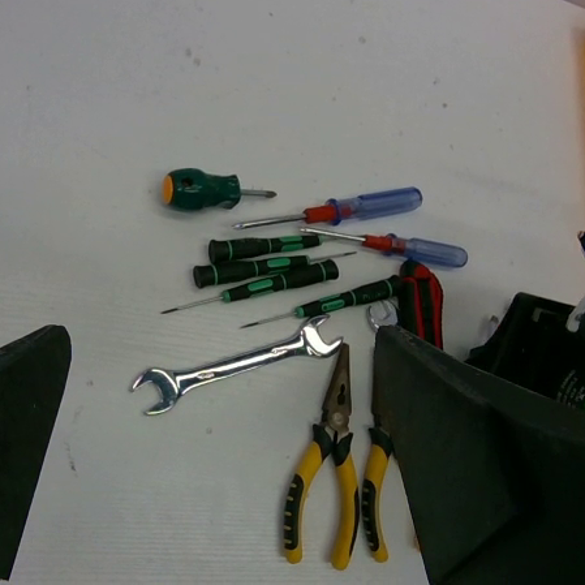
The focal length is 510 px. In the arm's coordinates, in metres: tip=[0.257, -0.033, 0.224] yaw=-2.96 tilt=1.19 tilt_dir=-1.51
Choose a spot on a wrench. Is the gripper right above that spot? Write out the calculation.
Wrench: at (175, 383)
Going straight down, the gripper lands at: (136, 389)
Gap right in the picture ≈ 0.027 m
Gap up in the picture ≈ 0.004 m
Picture right, in the arm's axes = (cos(yaw), sin(yaw)) = (cos(-2.96), sin(-2.96)) = (-0.984, -0.181)
Picture up, in the arm's axes = (-sin(yaw), cos(yaw)) = (0.181, -0.984)
Move = gap right * picture right + gap up * picture up = 0.027 * (-0.984, -0.181) + 0.004 * (0.181, -0.984) = (-0.026, -0.009) m
Goal = tip + move = (0.257, -0.033) + (-0.026, -0.009) = (0.231, -0.042) m
Distance to move = sqrt((-0.026)^2 + (-0.009)^2) = 0.028 m
Lined up (within 0.02 m)? 0.028 >= 0.02, so no
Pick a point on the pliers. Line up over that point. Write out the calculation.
Pliers: at (331, 434)
Going straight down, the gripper lands at: (136, 389)
Gap right in the picture ≈ 0.147 m
Gap up in the picture ≈ -0.032 m
Picture right, in the arm's axes = (cos(yaw), sin(yaw)) = (cos(-2.96), sin(-2.96)) = (-0.984, -0.181)
Picture up, in the arm's axes = (-sin(yaw), cos(yaw)) = (0.181, -0.984)
Move = gap right * picture right + gap up * picture up = 0.147 * (-0.984, -0.181) + (-0.032) * (0.181, -0.984) = (-0.150, 0.005) m
Goal = tip + move = (0.257, -0.033) + (-0.150, 0.005) = (0.107, -0.028) m
Distance to move = sqrt((-0.150)^2 + 0.005^2) = 0.150 m
Lined up to begin with (within 0.02 m)? 0.150 >= 0.02, so no
